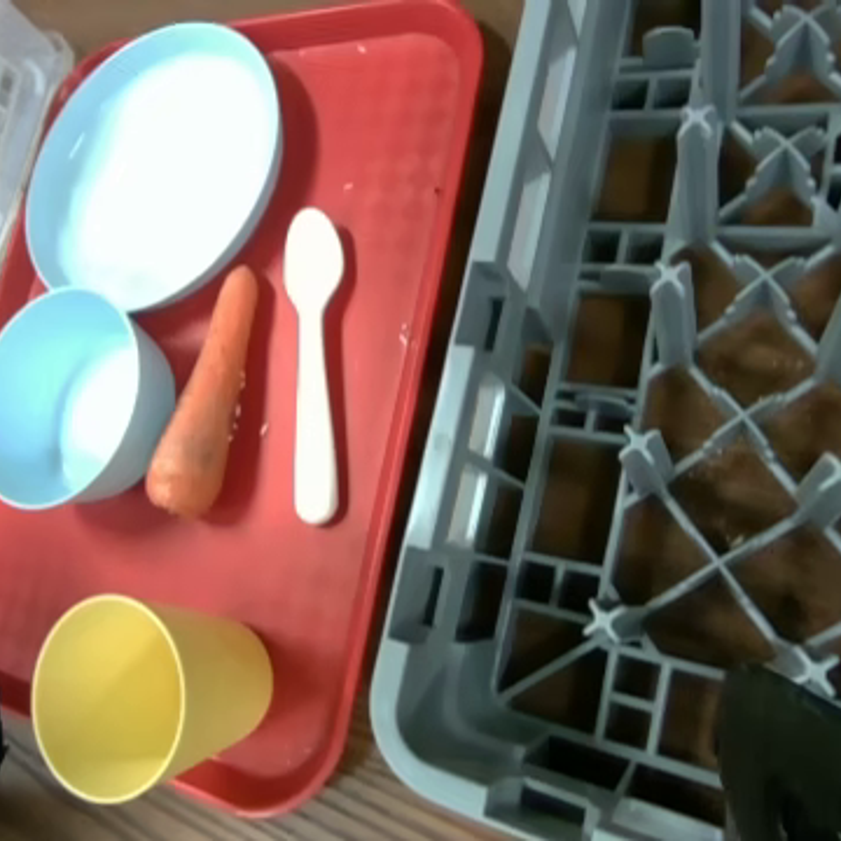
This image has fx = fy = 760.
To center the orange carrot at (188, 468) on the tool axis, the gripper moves 8.1 centimetres to the left and 10.0 centimetres down.
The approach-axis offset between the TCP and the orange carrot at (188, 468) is 24.7 centimetres.
